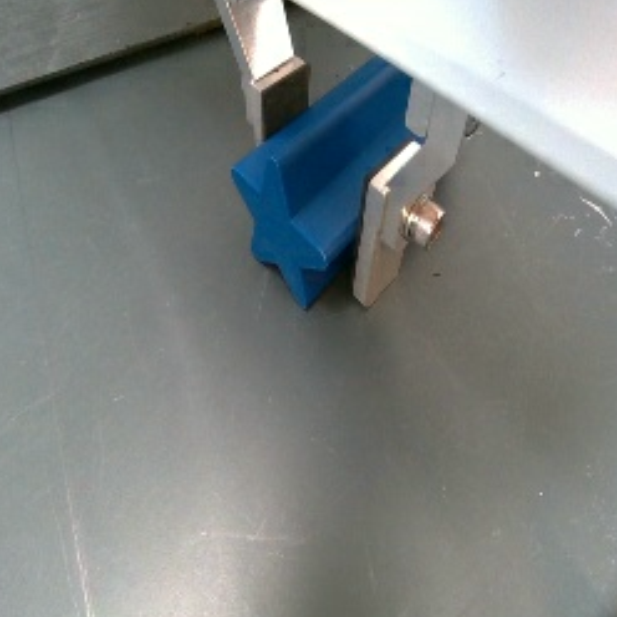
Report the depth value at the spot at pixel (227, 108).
I'd say 7.5 in.
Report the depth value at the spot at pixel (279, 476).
I'd say 4.4 in.
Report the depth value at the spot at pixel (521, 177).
I'd say 6.8 in.
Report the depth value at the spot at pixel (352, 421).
I'd say 4.7 in.
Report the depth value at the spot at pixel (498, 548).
I'd say 4.1 in.
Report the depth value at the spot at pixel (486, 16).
I'd say 2.5 in.
